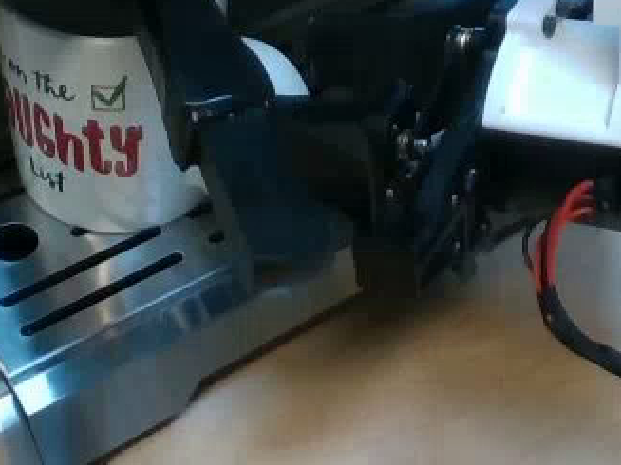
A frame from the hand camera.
Tell me the distance between the camera and the drip tray seen at (63, 272).
Answer: Approx. 16.5 inches.
How much greater is the camera distance to the point at (359, 321) than to the point at (563, 137)?
Answer: Approx. 6.0 inches.
What is the depth value of the point at (160, 240)?
Answer: Approx. 17.0 inches.
From where this photo was taken, how far away is the point at (449, 420)?
Answer: Approx. 18.0 inches.
Estimate the distance from the camera to the point at (270, 21).
Answer: Approx. 20.5 inches.
Need to know the nearer one: the point at (147, 31) or the point at (405, 323).
Answer: The point at (147, 31).
